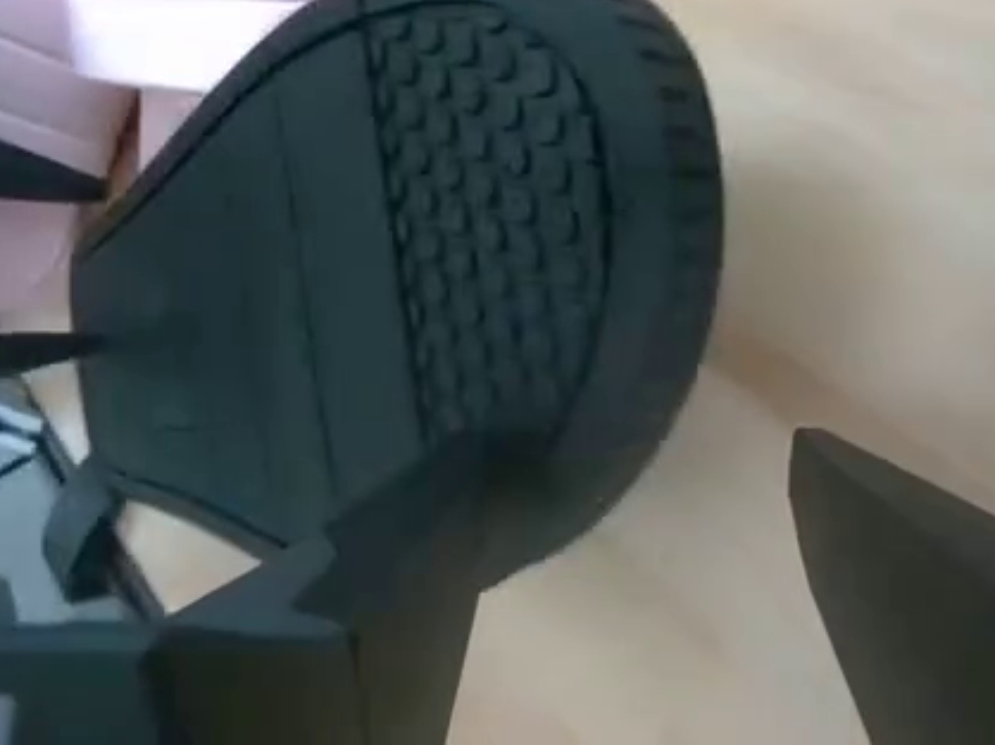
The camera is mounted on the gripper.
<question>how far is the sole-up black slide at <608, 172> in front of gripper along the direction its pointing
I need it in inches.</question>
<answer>approx. 0.3in</answer>
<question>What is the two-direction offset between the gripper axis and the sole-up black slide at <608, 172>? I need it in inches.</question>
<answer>left by 0.2in, then up by 1.5in</answer>
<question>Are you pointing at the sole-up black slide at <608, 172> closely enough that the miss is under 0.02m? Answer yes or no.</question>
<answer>no</answer>
